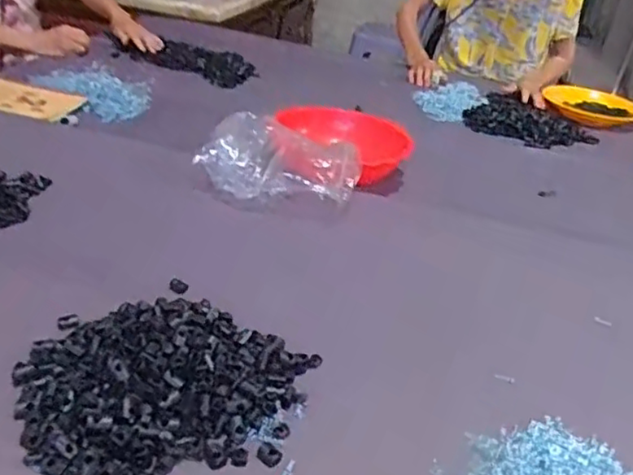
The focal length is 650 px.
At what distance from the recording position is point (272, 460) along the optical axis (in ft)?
1.827

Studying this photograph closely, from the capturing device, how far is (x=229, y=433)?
0.567 meters

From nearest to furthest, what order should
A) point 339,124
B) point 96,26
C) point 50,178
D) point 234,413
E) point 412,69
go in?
1. point 234,413
2. point 50,178
3. point 339,124
4. point 412,69
5. point 96,26

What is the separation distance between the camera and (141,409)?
0.558m

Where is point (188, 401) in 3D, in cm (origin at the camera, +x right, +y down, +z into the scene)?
(-11.5, 14.7, 57.7)

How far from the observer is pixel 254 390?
605 mm

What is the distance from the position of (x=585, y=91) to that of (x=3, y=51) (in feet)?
5.055

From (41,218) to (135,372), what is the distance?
405 mm

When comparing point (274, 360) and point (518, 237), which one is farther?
point (518, 237)

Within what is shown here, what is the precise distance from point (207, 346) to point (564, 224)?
0.730 metres

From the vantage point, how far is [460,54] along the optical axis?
74.90 inches

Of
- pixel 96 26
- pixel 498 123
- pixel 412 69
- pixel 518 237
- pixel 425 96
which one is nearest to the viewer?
pixel 518 237

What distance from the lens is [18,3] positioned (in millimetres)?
1726

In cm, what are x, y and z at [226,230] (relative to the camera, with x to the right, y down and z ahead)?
(-15.7, -1.2, 112.7)

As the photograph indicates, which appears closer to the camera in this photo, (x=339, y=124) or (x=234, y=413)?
(x=234, y=413)

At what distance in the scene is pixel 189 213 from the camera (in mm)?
1087

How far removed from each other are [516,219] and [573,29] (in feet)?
3.306

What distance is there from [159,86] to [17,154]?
1.636 feet

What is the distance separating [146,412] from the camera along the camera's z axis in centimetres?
55.7

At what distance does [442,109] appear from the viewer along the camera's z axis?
1.563 meters

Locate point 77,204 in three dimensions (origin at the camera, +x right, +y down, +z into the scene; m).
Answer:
(-0.343, -0.047, 0.928)

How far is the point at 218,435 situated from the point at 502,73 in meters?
1.618
